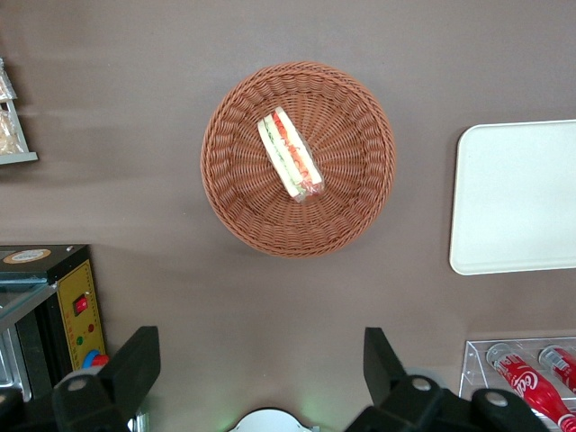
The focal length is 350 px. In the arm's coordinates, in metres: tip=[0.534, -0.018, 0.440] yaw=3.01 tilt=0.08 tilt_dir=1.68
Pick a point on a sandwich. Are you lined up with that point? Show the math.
Sandwich: at (290, 156)
Going straight down, the gripper lands at: (276, 190)
Gap right in the picture ~ 0.021 m
Gap up in the picture ~ 0.060 m
Picture right, in the arm's axes = (cos(yaw), sin(yaw)) = (cos(3.01), sin(3.01)) = (-0.991, 0.131)
Picture up, in the arm's axes = (-sin(yaw), cos(yaw)) = (-0.131, -0.991)
Move = gap right * picture right + gap up * picture up = 0.021 * (-0.991, 0.131) + 0.060 * (-0.131, -0.991) = (-0.029, -0.057) m
Goal = tip + move = (0.534, -0.018) + (-0.029, -0.057) = (0.505, -0.075) m
Length of the move = sqrt((-0.029)**2 + (-0.057)**2) = 0.064 m
Lined up (within 0.02 m)? 0.064 >= 0.02, so no
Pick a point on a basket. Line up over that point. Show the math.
Basket: at (235, 199)
Going straight down, the gripper lands at: (276, 190)
Gap right in the picture ~ -0.067 m
Gap up in the picture ~ -0.012 m
Picture right, in the arm's axes = (cos(yaw), sin(yaw)) = (cos(3.01), sin(3.01)) = (-0.991, 0.131)
Picture up, in the arm's axes = (-sin(yaw), cos(yaw)) = (-0.131, -0.991)
Move = gap right * picture right + gap up * picture up = -0.067 * (-0.991, 0.131) + (-0.012) * (-0.131, -0.991) = (0.068, 0.003) m
Goal = tip + move = (0.534, -0.018) + (0.068, 0.003) = (0.602, -0.015) m
Length of the move = sqrt(0.068**2 + 0.003**2) = 0.068 m
Lined up before the move (within 0.02 m)? 0.068 >= 0.02, so no
